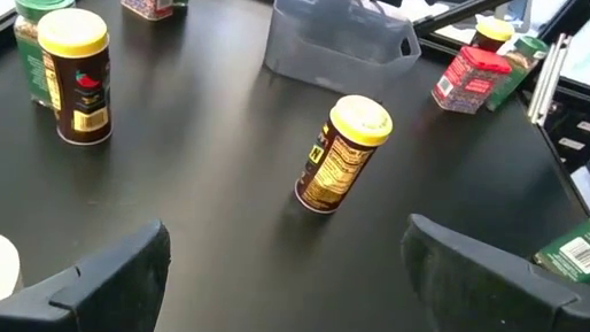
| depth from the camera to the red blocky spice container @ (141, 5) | 60.6 centimetres |
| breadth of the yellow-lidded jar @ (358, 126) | 5.1 centimetres |
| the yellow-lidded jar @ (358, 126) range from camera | 31.1 centimetres |
